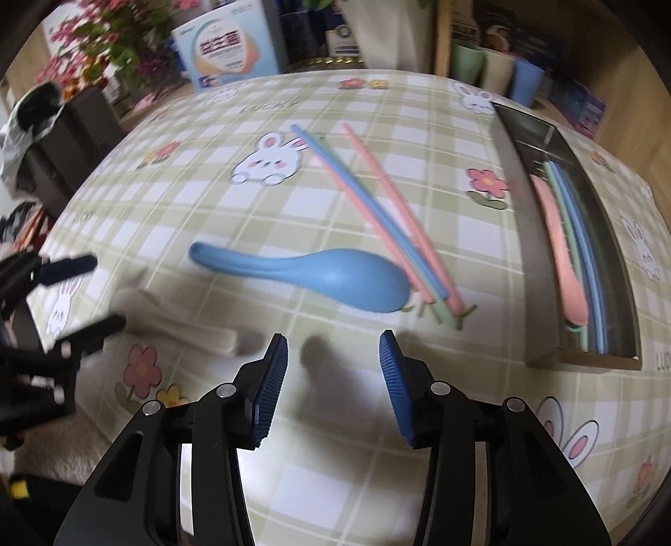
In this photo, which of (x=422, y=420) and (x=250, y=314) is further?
(x=250, y=314)

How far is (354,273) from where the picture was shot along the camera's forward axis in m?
0.14

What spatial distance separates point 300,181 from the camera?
0.21 m

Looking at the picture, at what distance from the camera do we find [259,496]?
0.10 m

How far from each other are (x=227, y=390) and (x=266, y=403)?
14 millimetres

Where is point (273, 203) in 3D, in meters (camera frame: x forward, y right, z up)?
(0.198, -0.046, 0.060)

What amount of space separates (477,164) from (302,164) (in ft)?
0.55

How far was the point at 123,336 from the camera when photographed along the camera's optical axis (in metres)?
0.15

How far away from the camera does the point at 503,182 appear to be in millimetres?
189

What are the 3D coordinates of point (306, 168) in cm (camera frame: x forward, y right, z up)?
(21.5, -2.2, 9.8)

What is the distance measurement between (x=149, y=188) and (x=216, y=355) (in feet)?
0.80

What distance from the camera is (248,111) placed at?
0.31 meters

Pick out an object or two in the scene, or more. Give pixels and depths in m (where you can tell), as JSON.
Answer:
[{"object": "checked tablecloth", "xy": [210, 202], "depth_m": 0.211}, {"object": "steel tray", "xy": [520, 210], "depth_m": 0.155}, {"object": "beige spoon", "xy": [176, 324], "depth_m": 0.154}, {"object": "blue spoon", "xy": [336, 277], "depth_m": 0.141}, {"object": "printed box", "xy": [227, 46]}, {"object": "pink spoon", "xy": [562, 252]}]

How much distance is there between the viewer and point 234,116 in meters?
0.31

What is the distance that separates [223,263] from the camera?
6.61 inches

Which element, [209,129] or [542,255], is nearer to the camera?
[542,255]

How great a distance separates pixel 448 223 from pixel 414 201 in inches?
1.22

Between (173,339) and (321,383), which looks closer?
(321,383)
